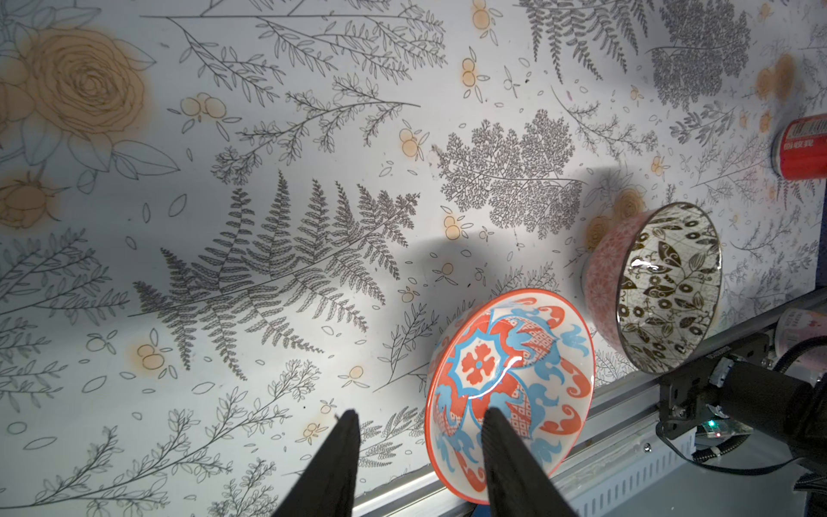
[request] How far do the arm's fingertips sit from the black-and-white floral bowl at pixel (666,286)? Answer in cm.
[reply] Around 26.8 centimeters, I'd say.
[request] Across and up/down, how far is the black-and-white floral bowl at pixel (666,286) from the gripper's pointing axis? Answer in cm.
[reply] Move 21.6 centimeters right and 4.7 centimeters down.
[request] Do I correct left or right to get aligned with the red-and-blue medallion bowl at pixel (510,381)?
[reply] Going by the photo, right.
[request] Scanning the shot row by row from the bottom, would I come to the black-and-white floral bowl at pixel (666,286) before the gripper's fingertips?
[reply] No.
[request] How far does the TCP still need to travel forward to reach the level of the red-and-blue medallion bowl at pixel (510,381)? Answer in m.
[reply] I'd say 0.096 meters.
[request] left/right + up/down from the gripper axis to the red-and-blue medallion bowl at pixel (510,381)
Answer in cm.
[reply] Move 7.1 centimeters right and 9.1 centimeters down.
